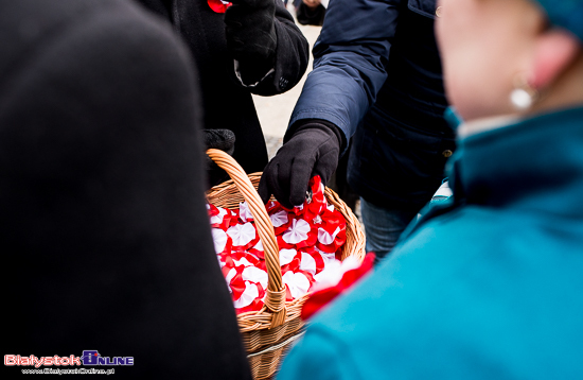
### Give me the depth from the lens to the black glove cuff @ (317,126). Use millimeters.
768 millimeters

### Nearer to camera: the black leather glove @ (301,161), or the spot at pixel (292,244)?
The black leather glove @ (301,161)

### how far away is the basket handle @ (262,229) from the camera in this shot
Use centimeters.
62.9 centimeters

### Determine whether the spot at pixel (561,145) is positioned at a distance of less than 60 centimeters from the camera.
Yes

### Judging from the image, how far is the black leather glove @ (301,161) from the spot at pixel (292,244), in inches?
7.7 inches

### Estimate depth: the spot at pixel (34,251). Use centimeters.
26.3 centimeters

